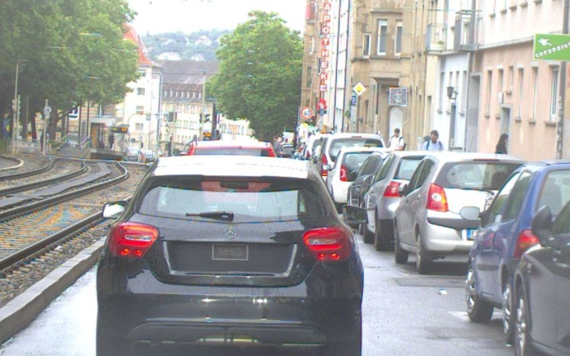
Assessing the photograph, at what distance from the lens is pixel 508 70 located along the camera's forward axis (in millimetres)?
60901

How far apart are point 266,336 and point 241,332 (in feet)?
0.60

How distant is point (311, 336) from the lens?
45.5ft

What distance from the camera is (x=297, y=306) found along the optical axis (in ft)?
45.5

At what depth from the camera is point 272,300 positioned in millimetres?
13800

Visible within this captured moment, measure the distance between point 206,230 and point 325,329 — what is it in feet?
3.19

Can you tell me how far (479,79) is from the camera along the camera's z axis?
68.4 metres

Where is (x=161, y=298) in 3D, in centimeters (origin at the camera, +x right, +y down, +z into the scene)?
(-78, 75, 1396)

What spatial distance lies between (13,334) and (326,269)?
293 cm

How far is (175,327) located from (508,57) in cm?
4812

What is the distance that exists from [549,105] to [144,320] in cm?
3829

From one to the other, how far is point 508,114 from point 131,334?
155 ft

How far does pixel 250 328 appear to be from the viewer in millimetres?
13834

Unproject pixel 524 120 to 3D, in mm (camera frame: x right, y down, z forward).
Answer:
(6118, -1448, 56680)

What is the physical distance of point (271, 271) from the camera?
1389cm

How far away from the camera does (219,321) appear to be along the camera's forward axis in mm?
13911

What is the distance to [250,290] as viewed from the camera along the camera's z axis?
13.9 m

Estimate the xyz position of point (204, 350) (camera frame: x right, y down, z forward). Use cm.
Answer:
(-50, 107, 1390)
